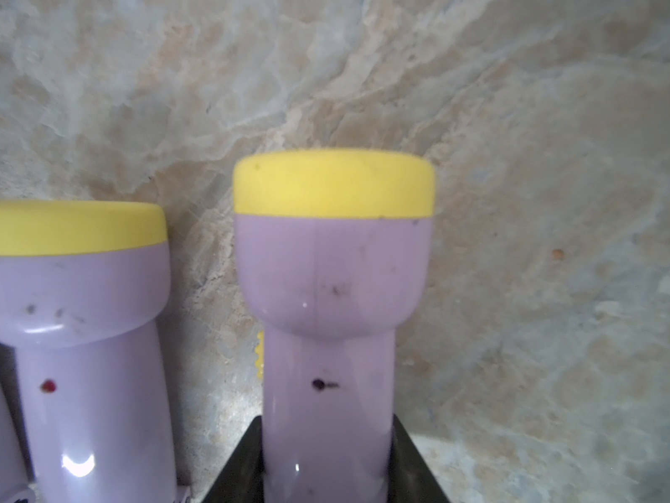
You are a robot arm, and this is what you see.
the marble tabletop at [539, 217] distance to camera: 92 millimetres
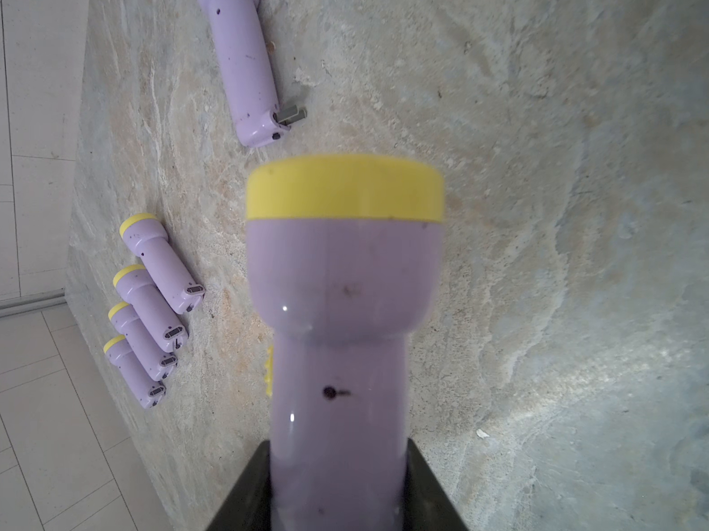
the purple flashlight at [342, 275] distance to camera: 62 millimetres
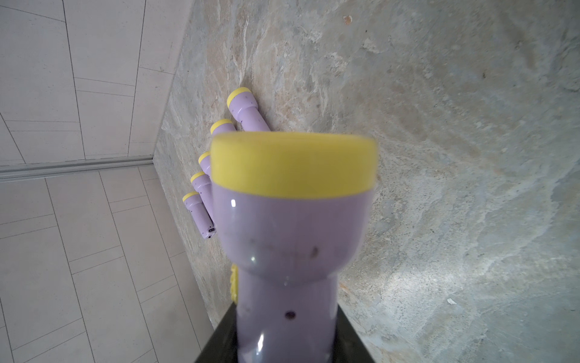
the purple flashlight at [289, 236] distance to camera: 54 millimetres
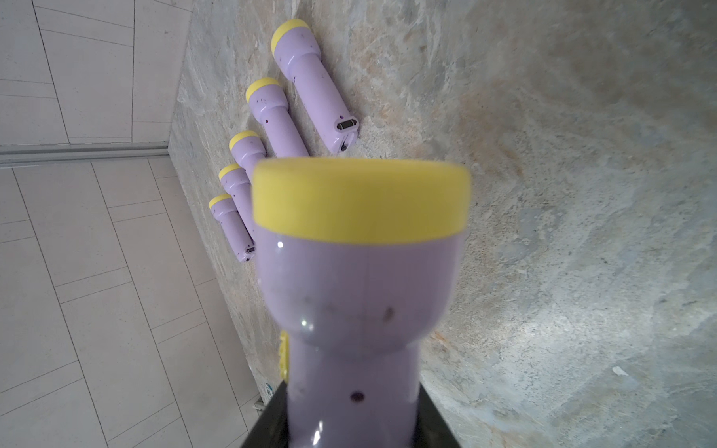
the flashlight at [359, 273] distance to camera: 51 millimetres
